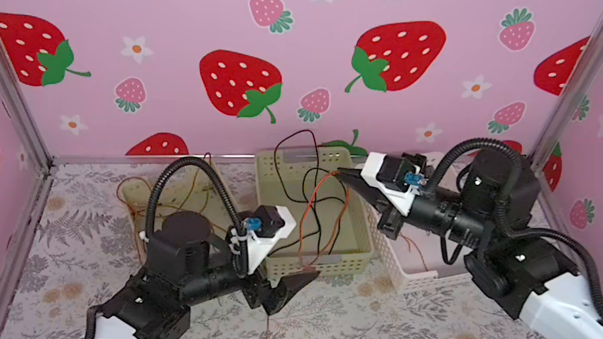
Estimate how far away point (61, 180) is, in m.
1.198
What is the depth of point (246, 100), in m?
1.149
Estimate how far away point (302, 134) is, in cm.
118.5
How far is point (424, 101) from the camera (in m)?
1.161
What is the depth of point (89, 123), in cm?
118.6
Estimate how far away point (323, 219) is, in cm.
112.7
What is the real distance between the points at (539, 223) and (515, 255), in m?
0.660
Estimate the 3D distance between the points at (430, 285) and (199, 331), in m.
0.443
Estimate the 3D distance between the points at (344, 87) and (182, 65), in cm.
34.8
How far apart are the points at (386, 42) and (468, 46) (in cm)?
17.1
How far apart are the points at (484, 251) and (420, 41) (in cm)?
62.9
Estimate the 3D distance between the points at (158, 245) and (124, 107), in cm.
67.6
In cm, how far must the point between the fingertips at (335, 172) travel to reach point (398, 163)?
14.0
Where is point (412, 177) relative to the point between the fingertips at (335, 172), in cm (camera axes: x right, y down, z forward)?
6.3, 1.4, -12.7
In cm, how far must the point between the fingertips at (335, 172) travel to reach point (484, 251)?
20.7
